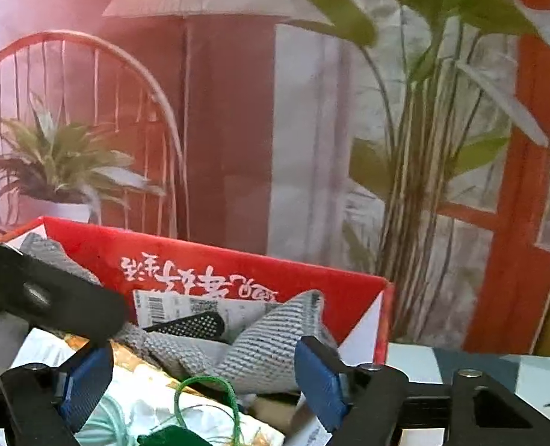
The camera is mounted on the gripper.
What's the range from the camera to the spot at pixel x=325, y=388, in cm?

10.7 centimetres

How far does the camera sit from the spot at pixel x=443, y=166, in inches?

19.9 inches

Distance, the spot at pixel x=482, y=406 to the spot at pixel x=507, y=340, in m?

0.550 metres

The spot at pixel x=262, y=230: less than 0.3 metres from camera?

No

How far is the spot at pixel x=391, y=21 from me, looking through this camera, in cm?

46.3 centimetres

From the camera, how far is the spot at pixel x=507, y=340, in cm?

54.2 centimetres

